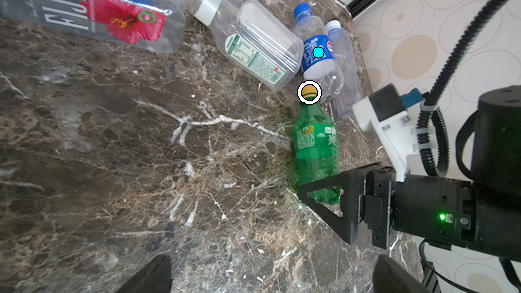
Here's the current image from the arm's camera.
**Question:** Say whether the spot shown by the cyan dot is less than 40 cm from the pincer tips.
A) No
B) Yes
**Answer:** B) Yes

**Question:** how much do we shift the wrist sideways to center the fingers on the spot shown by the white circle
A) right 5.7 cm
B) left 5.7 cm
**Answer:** A) right 5.7 cm

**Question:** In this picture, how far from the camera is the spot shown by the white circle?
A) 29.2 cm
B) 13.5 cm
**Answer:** A) 29.2 cm

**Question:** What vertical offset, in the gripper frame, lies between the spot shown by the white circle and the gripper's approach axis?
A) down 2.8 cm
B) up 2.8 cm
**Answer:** B) up 2.8 cm

